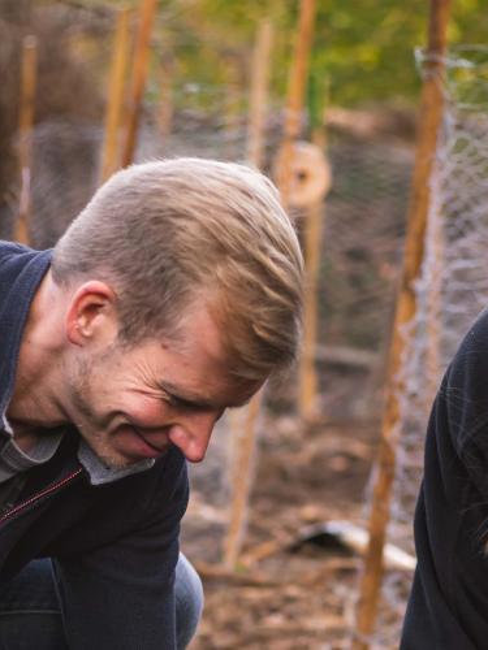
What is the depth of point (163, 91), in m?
5.594
